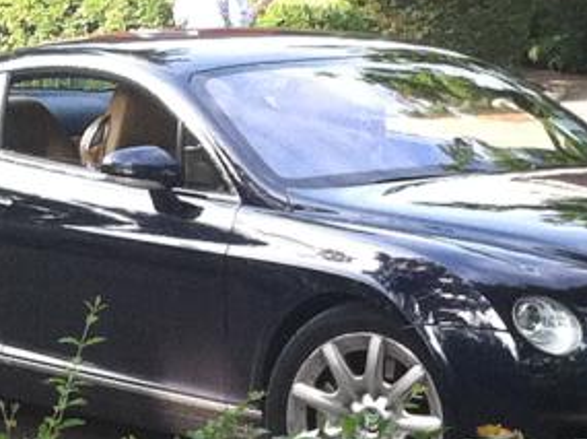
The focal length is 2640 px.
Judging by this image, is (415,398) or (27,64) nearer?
(415,398)

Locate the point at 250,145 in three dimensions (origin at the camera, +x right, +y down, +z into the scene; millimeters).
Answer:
(-144, -247, 8781)

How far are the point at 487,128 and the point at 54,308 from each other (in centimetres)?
165

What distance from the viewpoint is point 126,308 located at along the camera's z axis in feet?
28.7

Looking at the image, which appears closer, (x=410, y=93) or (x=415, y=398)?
(x=415, y=398)

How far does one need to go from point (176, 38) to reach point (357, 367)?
2099 mm

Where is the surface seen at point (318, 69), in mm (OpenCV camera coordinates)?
(87, -530, 9310)

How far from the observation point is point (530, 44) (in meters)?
29.3

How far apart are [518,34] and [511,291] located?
58.8ft

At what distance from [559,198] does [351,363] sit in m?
0.97

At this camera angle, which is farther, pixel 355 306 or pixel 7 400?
pixel 7 400

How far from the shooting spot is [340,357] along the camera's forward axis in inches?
315

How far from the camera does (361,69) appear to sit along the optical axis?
9.39m

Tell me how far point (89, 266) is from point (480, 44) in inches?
648

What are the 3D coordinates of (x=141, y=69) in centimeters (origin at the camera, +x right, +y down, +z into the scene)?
(-53, -53, 926)

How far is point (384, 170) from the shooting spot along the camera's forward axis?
8826mm

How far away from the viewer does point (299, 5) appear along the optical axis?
21207 mm

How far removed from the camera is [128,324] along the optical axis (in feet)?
28.7

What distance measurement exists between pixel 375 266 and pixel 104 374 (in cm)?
123

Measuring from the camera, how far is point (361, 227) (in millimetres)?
8185

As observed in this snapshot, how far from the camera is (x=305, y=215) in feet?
27.5
